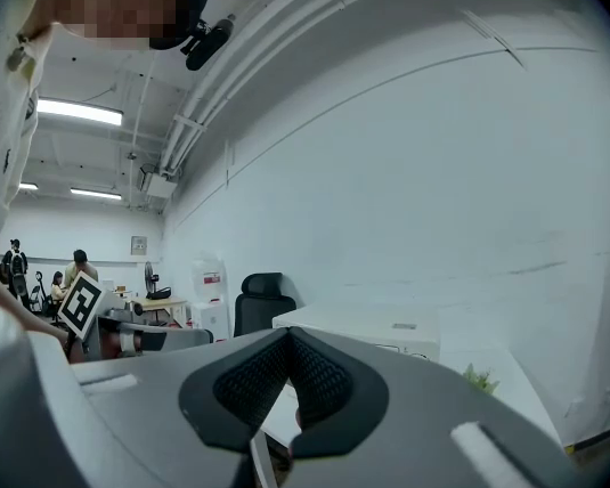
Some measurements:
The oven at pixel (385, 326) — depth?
The camera is 34.3 centimeters from the oven at pixel (385, 326).
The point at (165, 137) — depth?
The camera is 191.7 centimeters from the point at (165, 137).
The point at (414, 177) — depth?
The camera is 68.0 centimeters from the point at (414, 177).
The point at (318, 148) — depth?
The camera is 100.7 centimeters from the point at (318, 148).
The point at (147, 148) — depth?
The camera is 212.0 centimeters from the point at (147, 148).
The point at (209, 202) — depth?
The camera is 199.4 centimeters from the point at (209, 202).
